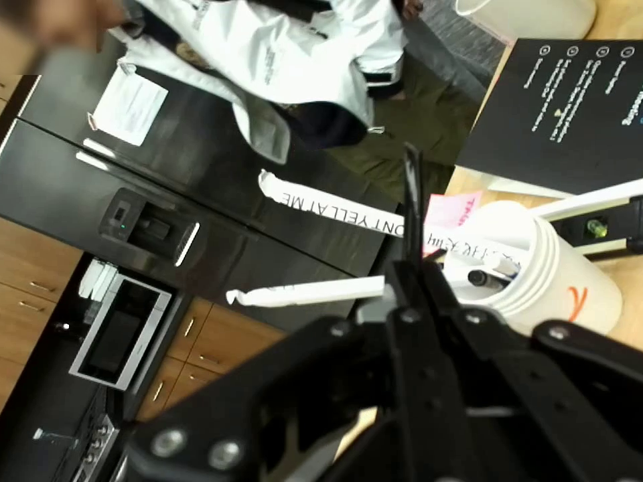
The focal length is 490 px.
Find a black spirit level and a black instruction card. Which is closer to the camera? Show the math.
Black spirit level: pixel (618, 225), depth ≈ 38.2 cm
Black instruction card: pixel (588, 100), depth ≈ 46.3 cm
Comparison: 38.2 < 46.3
Answer: black spirit level
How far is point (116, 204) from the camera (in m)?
2.15
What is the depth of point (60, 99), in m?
2.01
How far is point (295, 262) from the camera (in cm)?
246.5
